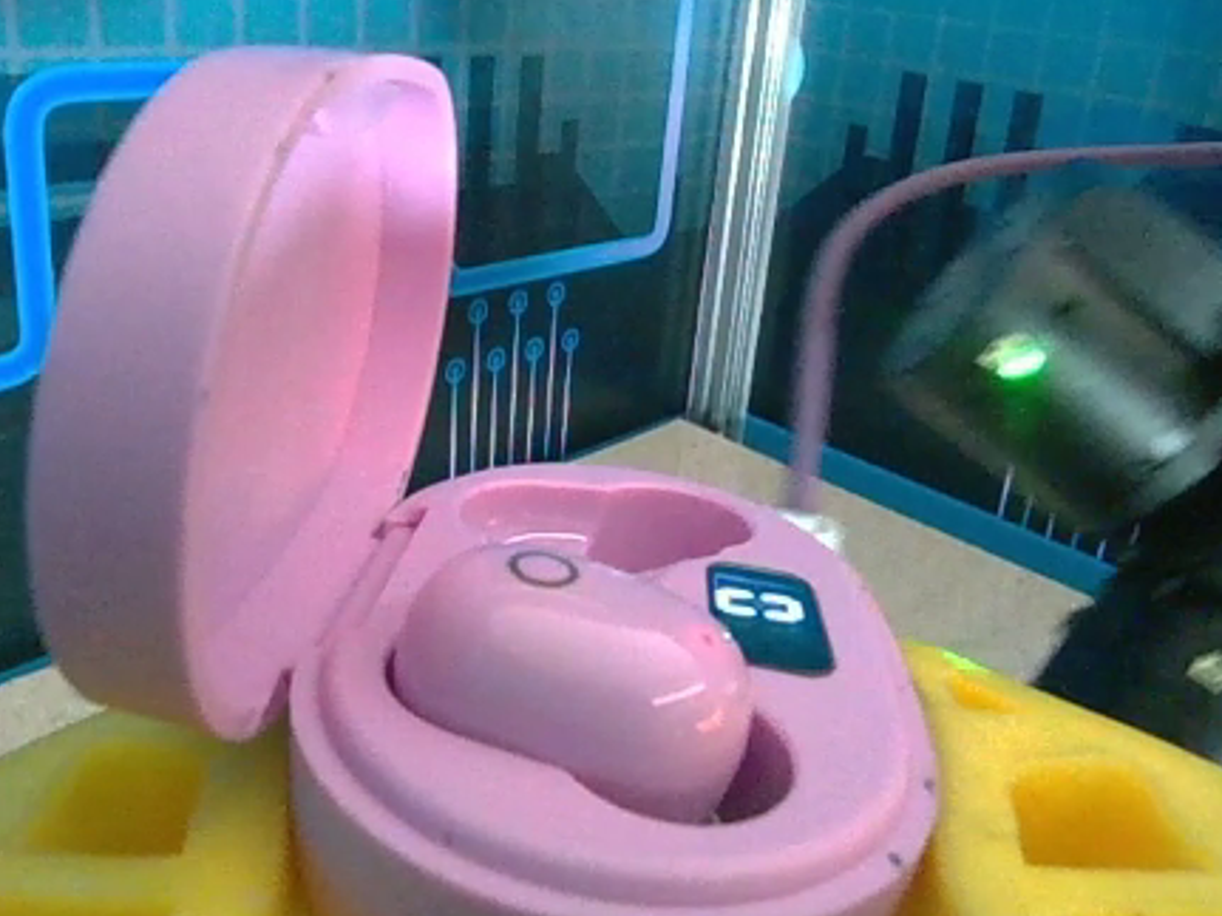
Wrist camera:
length of the pink earbud (millimetres) = 20
est. distance the dark tag at column 769, row 616 to the open pink case at column 596, row 900 (millimetres) = 28
estimated depth of the pink earbud (millimetres) = 58
the open pink case vs the dark tag closest = open pink case
